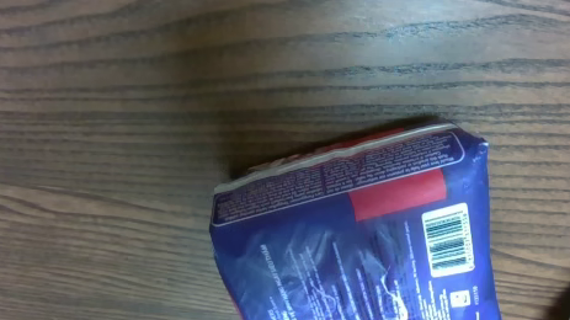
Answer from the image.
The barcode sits 16.2 cm from the camera.
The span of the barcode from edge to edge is 1.9 cm.
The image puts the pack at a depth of 16.1 cm.
